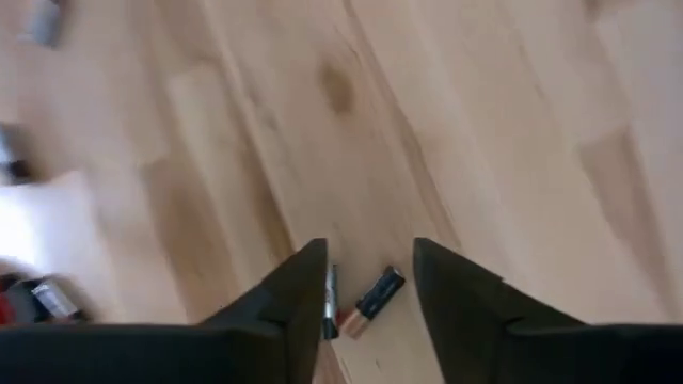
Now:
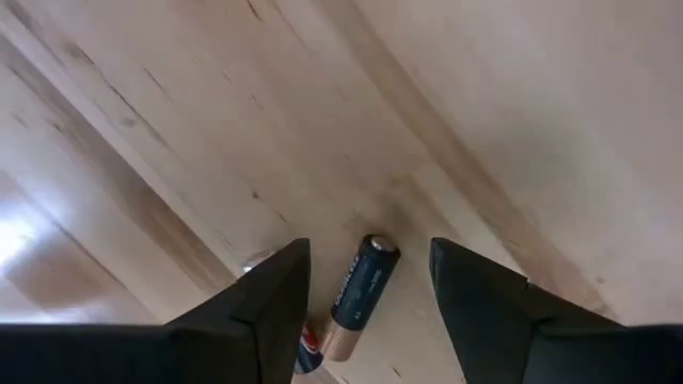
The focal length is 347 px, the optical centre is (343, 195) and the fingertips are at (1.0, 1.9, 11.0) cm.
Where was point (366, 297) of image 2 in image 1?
[381, 298]
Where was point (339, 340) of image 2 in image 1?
[356, 322]
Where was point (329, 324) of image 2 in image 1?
[352, 312]
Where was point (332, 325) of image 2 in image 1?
[354, 312]
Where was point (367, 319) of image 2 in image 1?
[376, 313]
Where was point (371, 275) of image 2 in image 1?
[388, 284]
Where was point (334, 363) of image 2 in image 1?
[348, 339]
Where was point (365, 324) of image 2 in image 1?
[374, 316]
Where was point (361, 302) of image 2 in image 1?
[377, 300]
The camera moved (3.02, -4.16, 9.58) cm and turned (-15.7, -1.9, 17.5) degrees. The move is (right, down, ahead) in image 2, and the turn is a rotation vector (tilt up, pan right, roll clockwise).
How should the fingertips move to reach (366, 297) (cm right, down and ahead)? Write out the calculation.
Same point in image 1: (381, 298)
Lens distortion: small
Without the rotation = (381, 298) rotated by (15.7, 1.9, -17.5) degrees = (405, 185)
Shift in y = 185 - 297 = -112 px
Pixels from centre = 185 - 195 = -10 px
Depth = (focal length * move down - pixels from centre * move ahead) / shift = (347 * (-4.16) - (-10) * 9.58) / (-112) = (-1443.52 - (-95.8)) / (-112) = -1347.72 / (-112) = 12.0 cm
Right of the camera = (x - centre x) * depth / focal length = (366 - 343) * 12.0 / 347 = 0.8 cm
Down from the camera = (y - centre y) * depth / focal length = (297 - 195) * 12.0 / 347 = 3.5 cm
From the fingertips = (right, down, depth) - fingertips = (0.8, 3.5, 12.0) - (1.0, 1.9, 11.0) = (-0.2, 1.6, 1.0) cm
Would the fingertips close on that exact spot? no
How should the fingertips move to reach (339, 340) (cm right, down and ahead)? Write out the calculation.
Same point in image 1: (356, 322)
Lens distortion: small
Without the rotation = (356, 322) rotated by (15.7, 1.9, -17.5) degrees = (388, 213)
Shift in y = 213 - 340 = -127 px
Pixels from centre = 213 - 195 = 18 px
Depth = (focal length * move down - pixels from centre * move ahead) / shift = (347 * (-4.16) - 18 * 9.58) / (-127) = (-1443.52 - 172.44) / (-127) = -1615.96 / (-127) = 12.7 cm
Right of the camera = (x - centre x) * depth / focal length = (339 - 343) * 12.7 / 347 = -0.1 cm
Down from the camera = (y - centre y) * depth / focal length = (340 - 195) * 12.7 / 347 = 5.3 cm
From the fingertips = (right, down, depth) - fingertips = (-0.1, 5.3, 12.7) - (1.0, 1.9, 11.0) = (-1.1, 3.4, 1.7) cm
Would the fingertips close on that exact spot? no
